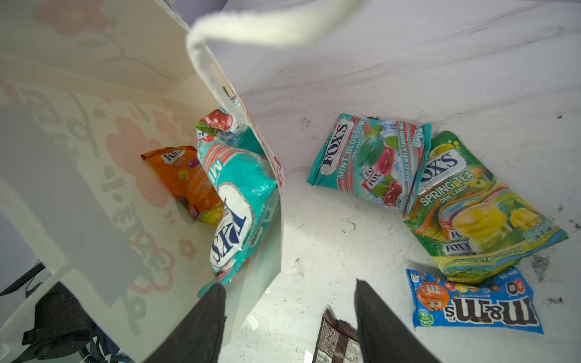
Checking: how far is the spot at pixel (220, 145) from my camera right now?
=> 14.4 centimetres
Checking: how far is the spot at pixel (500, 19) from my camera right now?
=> 33.5 centimetres
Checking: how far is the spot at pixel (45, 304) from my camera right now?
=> 25.2 centimetres
